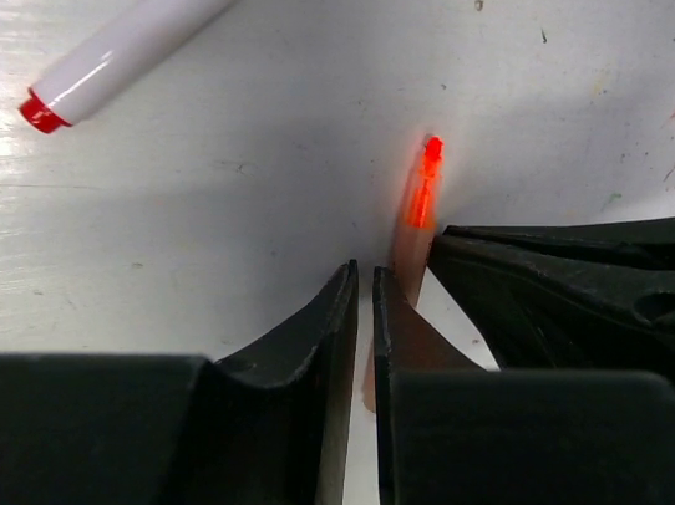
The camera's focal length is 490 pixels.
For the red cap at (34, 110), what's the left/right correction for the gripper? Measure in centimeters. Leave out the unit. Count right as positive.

-6.1

